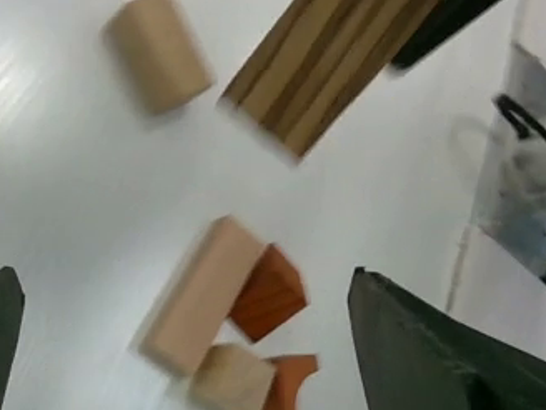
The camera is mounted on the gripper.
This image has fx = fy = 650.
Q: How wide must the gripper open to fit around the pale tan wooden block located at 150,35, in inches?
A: 1.6 in
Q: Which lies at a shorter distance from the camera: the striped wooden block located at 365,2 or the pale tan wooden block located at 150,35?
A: The striped wooden block
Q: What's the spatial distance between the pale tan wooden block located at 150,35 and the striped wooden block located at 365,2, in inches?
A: 8.1 in
